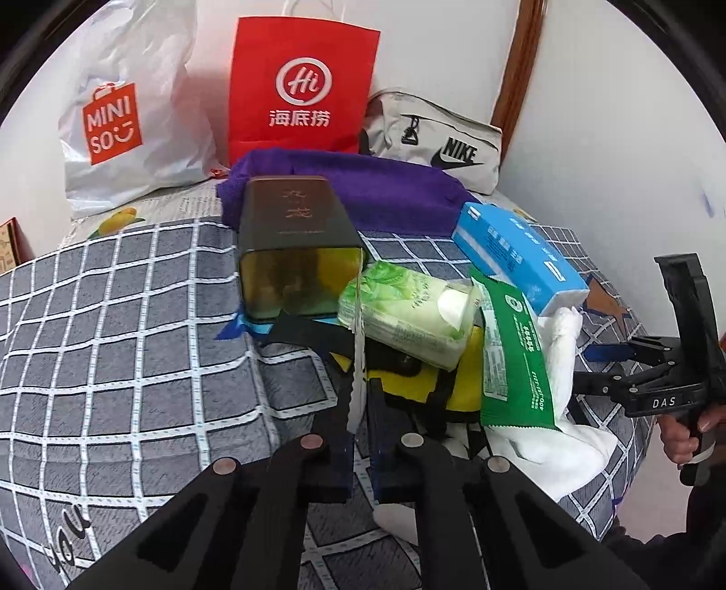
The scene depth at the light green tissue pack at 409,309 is 14.8 cm.
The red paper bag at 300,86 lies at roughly 31.3 cm from the camera.
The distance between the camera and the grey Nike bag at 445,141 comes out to 44.1 cm.
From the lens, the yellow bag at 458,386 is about 14.3 cm away.
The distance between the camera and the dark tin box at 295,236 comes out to 15.7 cm.
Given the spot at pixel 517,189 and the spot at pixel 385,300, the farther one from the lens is the spot at pixel 517,189.
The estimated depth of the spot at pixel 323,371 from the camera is 16.8 cm.
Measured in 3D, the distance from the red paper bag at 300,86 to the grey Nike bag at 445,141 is 28.6 cm.
